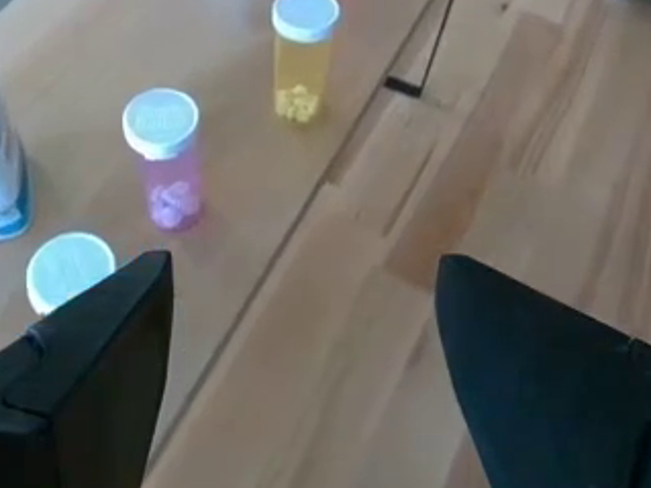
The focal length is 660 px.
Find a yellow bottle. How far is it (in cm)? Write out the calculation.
Position in the image: (305, 11)
Opposite edges: (276, 50), (330, 60)
Span in pixels = √((330 - 276)² + (60 - 50)²) = 55 px
Real span ≈ 2.4 cm
Distance from the camera = focal length · real span / span in pixels = 660 · 2.4 / 55 = 28.8 cm
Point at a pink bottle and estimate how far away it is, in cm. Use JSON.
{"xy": [160, 117], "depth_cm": 23.4}
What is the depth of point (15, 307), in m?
0.255
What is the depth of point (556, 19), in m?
0.565
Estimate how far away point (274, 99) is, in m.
0.309
